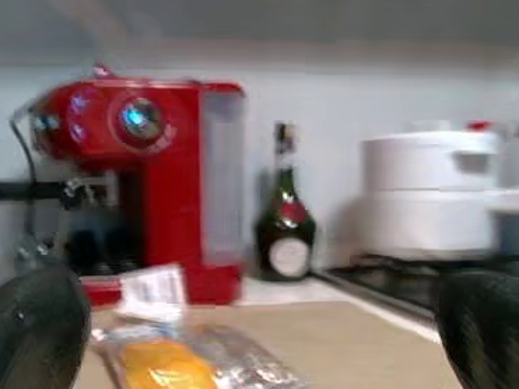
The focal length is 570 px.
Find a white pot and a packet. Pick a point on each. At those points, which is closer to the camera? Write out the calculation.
White pot: pixel (430, 195), depth ≈ 76.6 cm
Packet: pixel (186, 370), depth ≈ 41.0 cm
Comparison: 41.0 < 76.6
Closer to the camera: packet
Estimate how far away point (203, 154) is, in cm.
67.5
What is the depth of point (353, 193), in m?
0.967
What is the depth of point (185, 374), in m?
0.406
